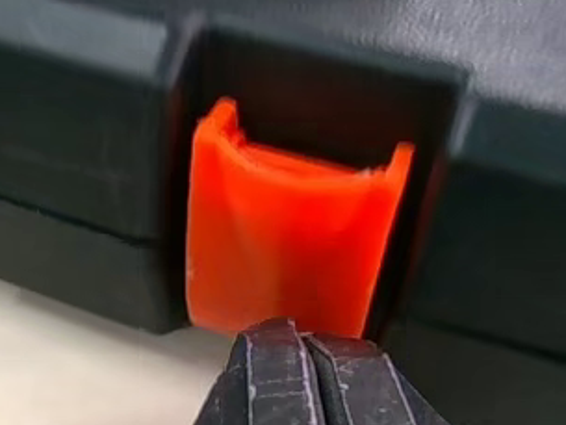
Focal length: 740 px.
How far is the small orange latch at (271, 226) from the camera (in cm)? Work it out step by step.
True span ≈ 2.6 cm
Endpoints: (190, 207), (383, 254)
Span in pixels = √((383 − 190)² + (254 − 207)²) = 199 px
Distance = focal length × true span ÷ span in pixels = 740 × 2.6 ÷ 199 = 9.7 cm
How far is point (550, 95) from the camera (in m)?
0.089
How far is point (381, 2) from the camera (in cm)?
10.4
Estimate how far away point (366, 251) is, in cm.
9.3
